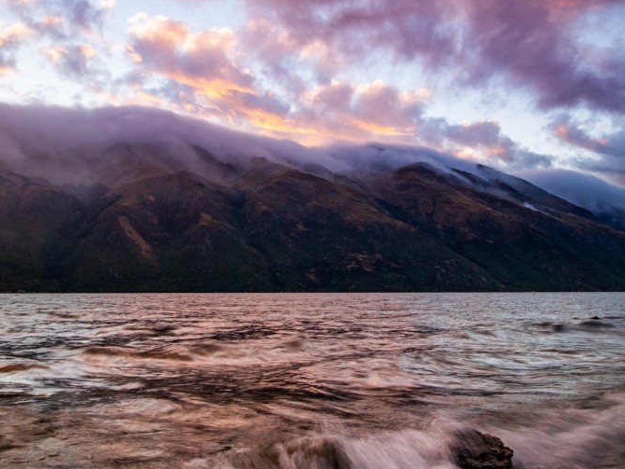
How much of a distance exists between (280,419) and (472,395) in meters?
8.60

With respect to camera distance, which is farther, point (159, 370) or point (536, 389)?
point (159, 370)

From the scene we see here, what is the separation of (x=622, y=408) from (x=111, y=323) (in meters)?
57.2

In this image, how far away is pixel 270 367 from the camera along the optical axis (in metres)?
25.8

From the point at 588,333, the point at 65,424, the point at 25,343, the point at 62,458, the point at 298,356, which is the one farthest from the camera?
the point at 588,333

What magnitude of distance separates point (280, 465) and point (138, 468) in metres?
3.11

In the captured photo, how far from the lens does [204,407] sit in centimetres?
1624

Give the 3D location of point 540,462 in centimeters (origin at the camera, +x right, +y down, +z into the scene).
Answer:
(578, 581, 1210)

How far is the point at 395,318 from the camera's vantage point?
7505 centimetres

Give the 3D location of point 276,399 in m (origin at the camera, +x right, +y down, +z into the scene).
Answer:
(-1.34, 6.18, 17.71)

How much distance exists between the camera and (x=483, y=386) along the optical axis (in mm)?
21111

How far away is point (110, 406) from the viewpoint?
16.4m

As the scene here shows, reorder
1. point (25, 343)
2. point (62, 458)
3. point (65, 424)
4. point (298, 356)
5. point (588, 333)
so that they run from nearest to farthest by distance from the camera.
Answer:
point (62, 458) < point (65, 424) < point (298, 356) < point (25, 343) < point (588, 333)

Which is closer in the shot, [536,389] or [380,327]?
[536,389]

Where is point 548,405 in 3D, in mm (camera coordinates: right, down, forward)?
(8743, 6367, 17731)

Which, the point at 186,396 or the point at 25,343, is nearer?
the point at 186,396

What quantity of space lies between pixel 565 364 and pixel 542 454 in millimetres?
18582

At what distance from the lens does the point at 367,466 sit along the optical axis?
11.2 meters

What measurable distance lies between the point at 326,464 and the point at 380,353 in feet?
68.7

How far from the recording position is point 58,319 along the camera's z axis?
6715 centimetres

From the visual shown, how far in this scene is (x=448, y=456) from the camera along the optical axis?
11.7 m

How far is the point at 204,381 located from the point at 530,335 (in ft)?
128

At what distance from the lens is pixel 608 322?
71869 mm
